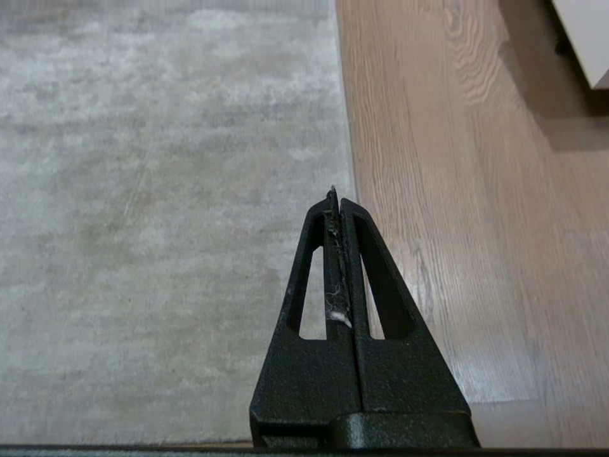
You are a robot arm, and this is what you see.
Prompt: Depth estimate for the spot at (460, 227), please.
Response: Somewhere near 804 mm.

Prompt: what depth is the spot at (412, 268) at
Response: It's 770 mm away.

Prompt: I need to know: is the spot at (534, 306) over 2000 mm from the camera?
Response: Nope

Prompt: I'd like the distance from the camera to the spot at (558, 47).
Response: Around 1001 mm.

